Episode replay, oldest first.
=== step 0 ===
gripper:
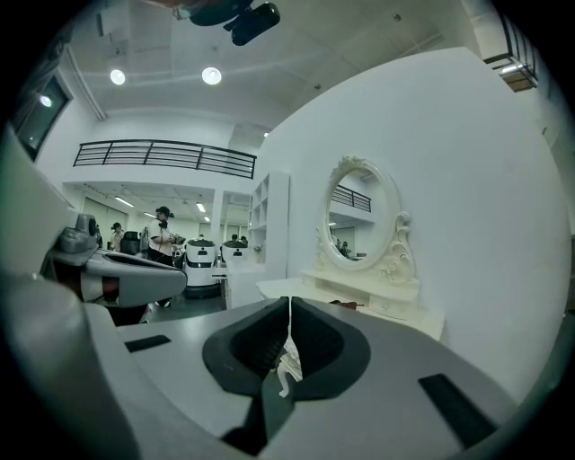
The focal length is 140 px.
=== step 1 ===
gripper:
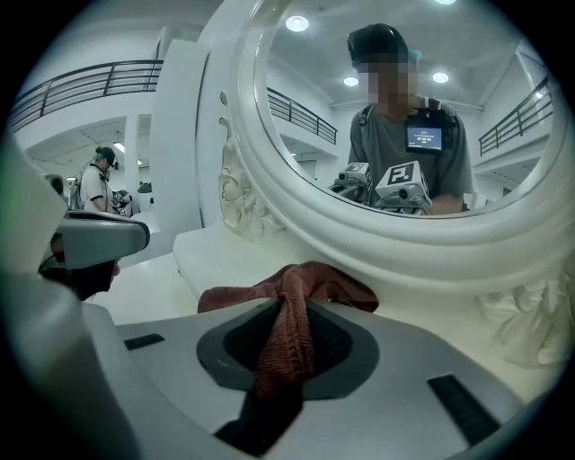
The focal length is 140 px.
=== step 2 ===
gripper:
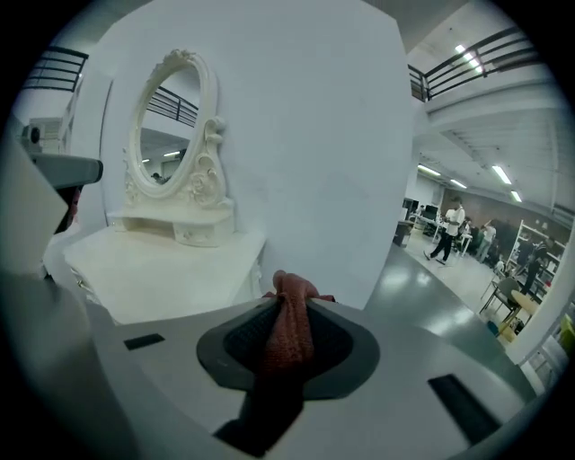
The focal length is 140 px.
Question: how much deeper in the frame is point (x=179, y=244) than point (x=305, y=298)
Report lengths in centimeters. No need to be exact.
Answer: Roughly 30 cm

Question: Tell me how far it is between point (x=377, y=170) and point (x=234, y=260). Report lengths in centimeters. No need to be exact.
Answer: Roughly 57 cm

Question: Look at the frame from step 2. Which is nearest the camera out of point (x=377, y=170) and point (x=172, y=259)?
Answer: Point (x=172, y=259)

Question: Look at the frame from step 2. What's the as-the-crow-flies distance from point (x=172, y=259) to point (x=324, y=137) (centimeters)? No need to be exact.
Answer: Roughly 62 cm

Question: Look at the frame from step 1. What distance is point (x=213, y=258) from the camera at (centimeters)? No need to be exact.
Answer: Roughly 21 cm

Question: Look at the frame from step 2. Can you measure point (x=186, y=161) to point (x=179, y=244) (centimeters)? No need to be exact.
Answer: Roughly 30 cm

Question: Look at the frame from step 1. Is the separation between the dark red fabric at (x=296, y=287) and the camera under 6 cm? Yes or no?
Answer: No

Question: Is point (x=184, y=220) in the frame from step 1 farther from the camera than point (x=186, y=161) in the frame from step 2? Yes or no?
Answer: Yes

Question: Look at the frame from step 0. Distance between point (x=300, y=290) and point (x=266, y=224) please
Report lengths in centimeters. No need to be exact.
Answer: Roughly 94 cm

